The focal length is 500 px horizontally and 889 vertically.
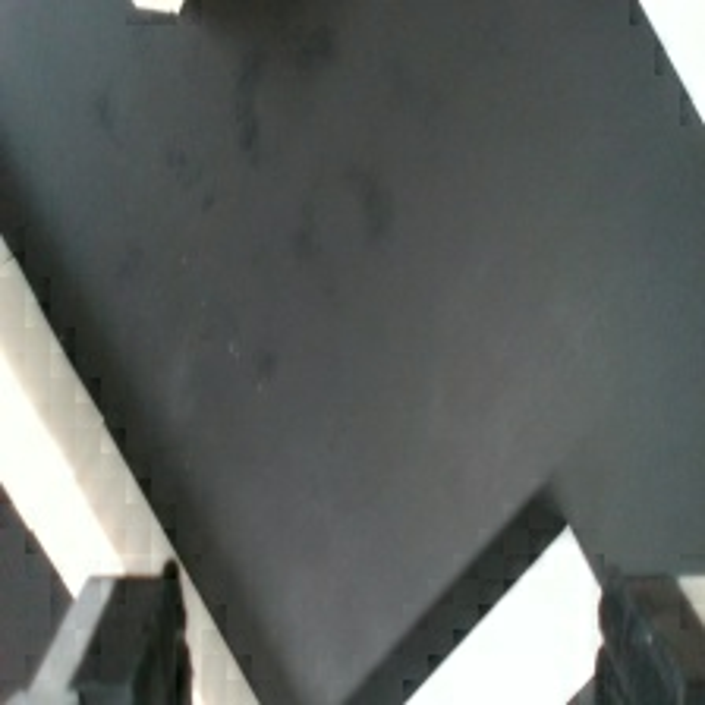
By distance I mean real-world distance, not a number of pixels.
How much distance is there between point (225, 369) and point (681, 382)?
0.21m

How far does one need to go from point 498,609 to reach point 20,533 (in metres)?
0.22

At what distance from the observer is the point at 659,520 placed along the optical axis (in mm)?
242

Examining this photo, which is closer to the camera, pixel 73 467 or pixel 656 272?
pixel 73 467

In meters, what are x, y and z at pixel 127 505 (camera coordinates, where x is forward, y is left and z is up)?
(0.208, 0.096, -0.037)

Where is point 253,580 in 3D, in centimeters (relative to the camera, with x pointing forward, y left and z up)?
(23.3, 4.9, -6.2)

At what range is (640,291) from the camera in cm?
22.0

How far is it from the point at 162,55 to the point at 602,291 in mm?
191

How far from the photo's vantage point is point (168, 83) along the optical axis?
192mm

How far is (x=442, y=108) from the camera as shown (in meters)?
0.20

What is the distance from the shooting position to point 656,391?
23.0cm

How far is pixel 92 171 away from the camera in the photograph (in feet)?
0.64

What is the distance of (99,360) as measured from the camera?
0.21m

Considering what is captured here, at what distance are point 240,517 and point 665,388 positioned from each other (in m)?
0.20

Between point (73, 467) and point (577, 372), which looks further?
point (577, 372)

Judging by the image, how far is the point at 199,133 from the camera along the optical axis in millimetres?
196

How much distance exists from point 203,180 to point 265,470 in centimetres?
7.6

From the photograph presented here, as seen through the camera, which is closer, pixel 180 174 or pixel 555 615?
pixel 180 174

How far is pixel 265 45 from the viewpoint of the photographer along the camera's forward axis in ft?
0.63

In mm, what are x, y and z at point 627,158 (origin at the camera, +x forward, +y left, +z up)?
(210, -113, 44)

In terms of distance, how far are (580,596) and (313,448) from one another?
135 mm
